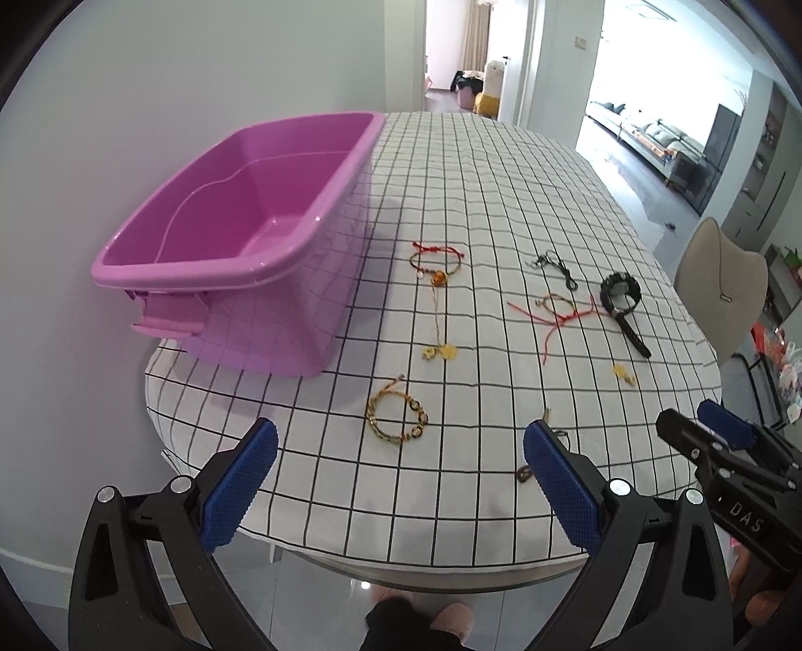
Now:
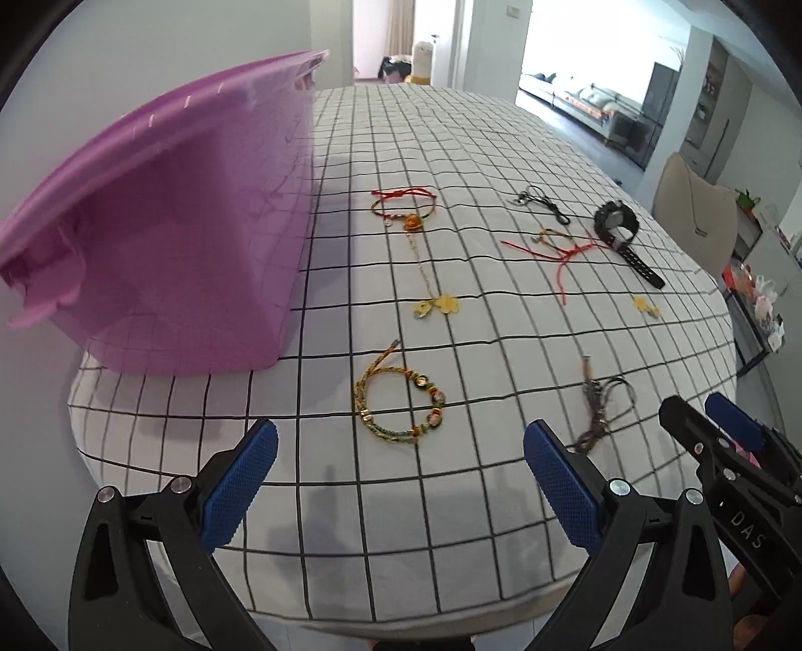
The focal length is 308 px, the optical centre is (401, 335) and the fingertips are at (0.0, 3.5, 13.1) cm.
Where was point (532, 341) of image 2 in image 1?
[505, 390]
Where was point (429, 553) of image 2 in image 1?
[392, 519]
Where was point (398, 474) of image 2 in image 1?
[385, 463]
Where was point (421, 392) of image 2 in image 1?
[412, 412]
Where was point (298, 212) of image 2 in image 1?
[351, 255]
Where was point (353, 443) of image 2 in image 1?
[360, 437]
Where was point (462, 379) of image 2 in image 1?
[444, 408]
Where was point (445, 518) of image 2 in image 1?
[407, 499]
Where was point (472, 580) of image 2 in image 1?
[415, 547]
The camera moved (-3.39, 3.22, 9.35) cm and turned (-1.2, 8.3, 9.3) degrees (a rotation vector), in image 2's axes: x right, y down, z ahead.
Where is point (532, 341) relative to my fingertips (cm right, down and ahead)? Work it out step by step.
Match in image 1: (505, 390)
Lens distortion: small
Without the rotation = (505, 390) rotated by (1.2, -8.3, -9.3) degrees = (464, 368)
Shift in x = 464 - 532 = -68 px
Pixels from centre = 464 - 401 = 63 px
Depth = (focal length * move right - pixels from centre * move ahead) / shift = (308 * (-3.39) - 63 * 9.35) / (-68) = (-1044.12 - 589.05) / (-68) = -1633.17 / (-68) = 24.0 cm
Right of the camera: about 10.9 cm
Down from the camera: about 0.5 cm
From the fingertips = (right, down, depth) - fingertips = (10.9, 0.5, 24.0) - (0.0, 3.5, 13.1) = (10.9, -3.0, 10.9) cm
Is that point where the fingertips would close? no
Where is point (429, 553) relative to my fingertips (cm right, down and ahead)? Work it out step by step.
Match in image 1: (392, 519)
Lens distortion: noticeable, but triangulation still works here
Without the rotation = (392, 519) rotated by (1.2, -8.3, -9.3) degrees = (377, 514)
Shift in x = 377 - 429 = -52 px
Pixels from centre = 377 - 401 = -24 px
Depth = (focal length * move right - pixels from centre * move ahead) / shift = (308 * (-3.39) - (-24) * 9.35) / (-52) = (-1044.12 - (-224.4)) / (-52) = -819.72 / (-52) = 15.8 cm
Right of the camera: about 1.8 cm
Down from the camera: about 13.7 cm
From the fingertips = (right, down, depth) - fingertips = (1.8, 13.7, 15.8) - (0.0, 3.5, 13.1) = (1.8, 10.2, 2.7) cm
Is that point where the fingertips would close? no
